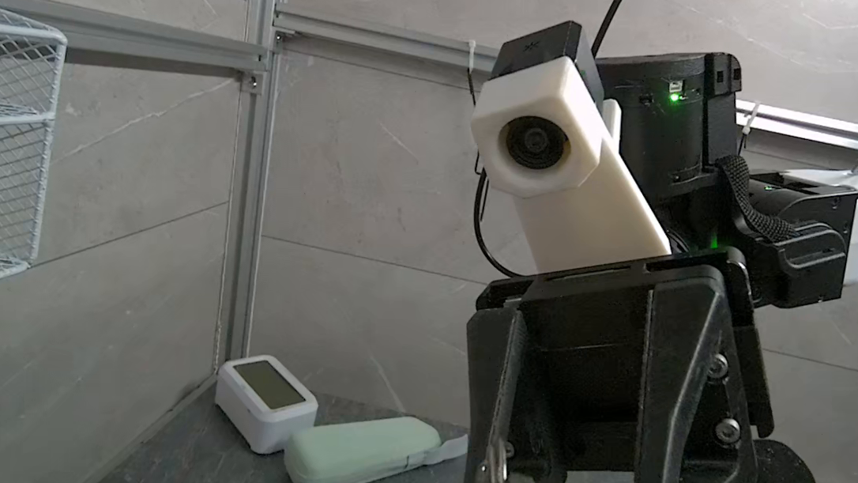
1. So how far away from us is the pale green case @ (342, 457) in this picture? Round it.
58 cm
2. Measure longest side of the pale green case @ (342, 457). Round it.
17 cm
